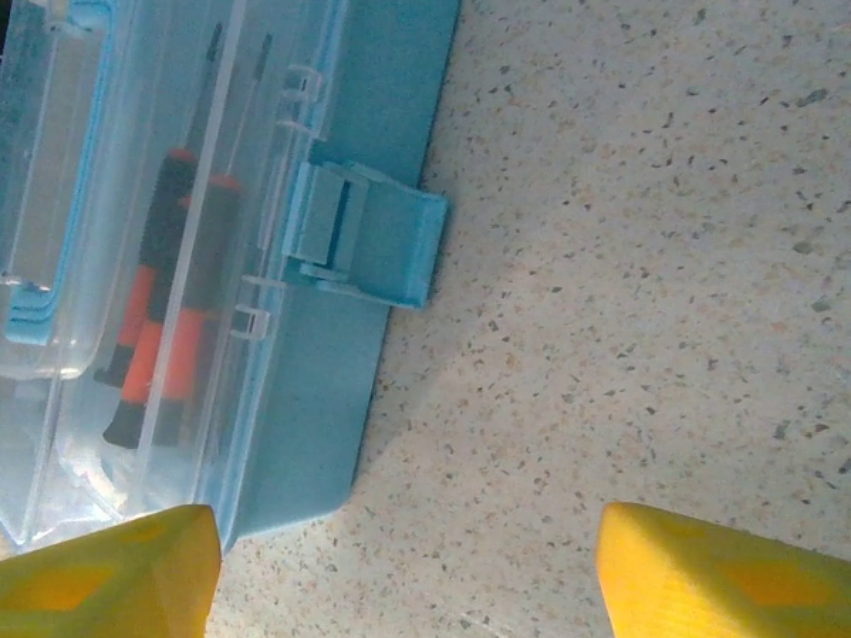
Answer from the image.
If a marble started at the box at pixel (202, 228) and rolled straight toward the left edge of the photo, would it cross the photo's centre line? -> no
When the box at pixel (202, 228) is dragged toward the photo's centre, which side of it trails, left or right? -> left
